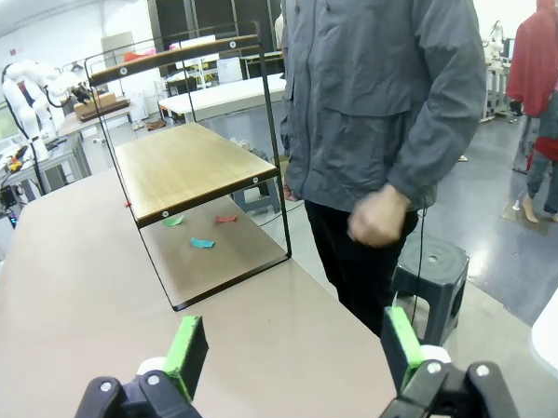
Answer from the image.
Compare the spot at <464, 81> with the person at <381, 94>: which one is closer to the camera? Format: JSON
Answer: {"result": "spot at <464, 81>"}
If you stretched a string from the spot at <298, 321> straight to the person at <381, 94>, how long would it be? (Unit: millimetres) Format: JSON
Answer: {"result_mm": 383}
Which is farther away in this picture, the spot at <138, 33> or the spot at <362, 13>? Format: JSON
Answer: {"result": "spot at <138, 33>"}
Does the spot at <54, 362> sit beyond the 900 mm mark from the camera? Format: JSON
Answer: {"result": false}
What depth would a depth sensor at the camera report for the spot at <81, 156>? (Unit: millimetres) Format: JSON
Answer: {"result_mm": 2431}
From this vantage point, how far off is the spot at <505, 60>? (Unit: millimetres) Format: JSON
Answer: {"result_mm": 3302}
